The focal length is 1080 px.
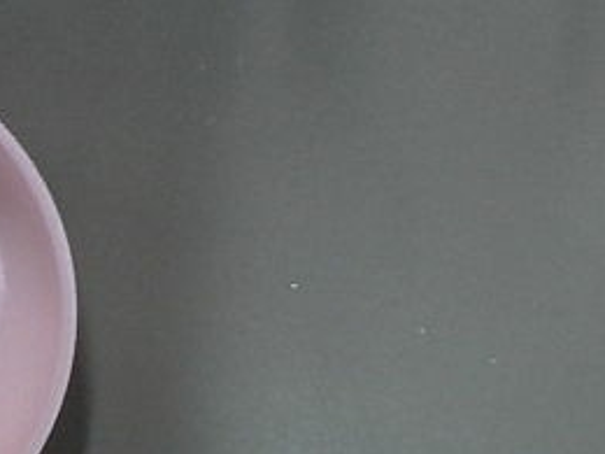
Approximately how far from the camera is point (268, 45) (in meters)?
0.306

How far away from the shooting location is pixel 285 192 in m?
0.310

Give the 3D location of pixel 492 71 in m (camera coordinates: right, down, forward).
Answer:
(0.055, -0.045, 0.306)

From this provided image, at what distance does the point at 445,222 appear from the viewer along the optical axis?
311 mm

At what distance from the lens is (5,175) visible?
27.2 cm

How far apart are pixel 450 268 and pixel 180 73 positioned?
0.315 feet

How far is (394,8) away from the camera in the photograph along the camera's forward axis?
304 mm

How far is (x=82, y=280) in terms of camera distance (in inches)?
12.37

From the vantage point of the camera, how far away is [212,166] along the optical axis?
0.310 meters

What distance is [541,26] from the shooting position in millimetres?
305

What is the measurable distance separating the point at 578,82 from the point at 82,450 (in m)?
0.179

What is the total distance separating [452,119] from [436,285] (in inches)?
1.90

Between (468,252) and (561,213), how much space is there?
2.9cm

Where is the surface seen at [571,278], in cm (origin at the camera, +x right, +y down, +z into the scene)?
(7.8, 1.5, 31.2)

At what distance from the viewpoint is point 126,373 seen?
0.317 meters

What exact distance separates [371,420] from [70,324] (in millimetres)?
98

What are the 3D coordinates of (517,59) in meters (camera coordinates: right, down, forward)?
(0.062, -0.048, 0.306)

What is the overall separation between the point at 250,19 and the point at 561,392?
0.464ft
